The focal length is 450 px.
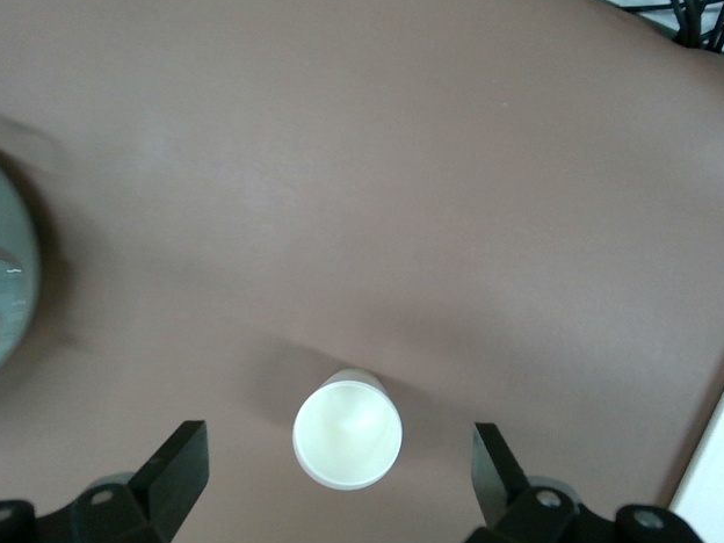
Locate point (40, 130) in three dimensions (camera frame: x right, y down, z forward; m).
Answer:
(-0.280, -0.123, 0.393)

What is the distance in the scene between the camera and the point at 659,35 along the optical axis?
39.0 centimetres

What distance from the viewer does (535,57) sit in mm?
392

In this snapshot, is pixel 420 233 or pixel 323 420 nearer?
pixel 323 420

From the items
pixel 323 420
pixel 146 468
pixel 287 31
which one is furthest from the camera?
pixel 287 31

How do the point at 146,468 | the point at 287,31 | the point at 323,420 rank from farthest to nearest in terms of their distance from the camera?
the point at 287,31 → the point at 323,420 → the point at 146,468

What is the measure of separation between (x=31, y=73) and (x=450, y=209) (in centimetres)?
38.2

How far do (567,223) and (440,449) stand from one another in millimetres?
233

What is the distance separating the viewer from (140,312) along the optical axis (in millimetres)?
399

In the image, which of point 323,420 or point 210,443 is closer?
point 323,420

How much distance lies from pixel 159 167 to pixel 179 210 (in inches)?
1.61

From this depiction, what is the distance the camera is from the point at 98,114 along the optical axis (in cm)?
39.3

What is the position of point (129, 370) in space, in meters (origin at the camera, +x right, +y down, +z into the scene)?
(-0.208, 0.089, 0.400)

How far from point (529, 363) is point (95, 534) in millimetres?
370

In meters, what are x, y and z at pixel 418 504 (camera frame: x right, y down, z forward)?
(0.051, 0.212, 0.404)

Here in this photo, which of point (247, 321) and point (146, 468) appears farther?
point (247, 321)

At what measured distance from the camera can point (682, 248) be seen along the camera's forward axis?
39.7cm

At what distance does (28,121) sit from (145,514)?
414 mm

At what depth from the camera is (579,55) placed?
39.2cm

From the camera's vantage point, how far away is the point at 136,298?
39.8 centimetres

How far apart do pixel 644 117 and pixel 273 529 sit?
49.8 centimetres

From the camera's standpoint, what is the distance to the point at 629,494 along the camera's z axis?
1.325 feet

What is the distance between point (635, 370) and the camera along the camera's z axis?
1.314 feet
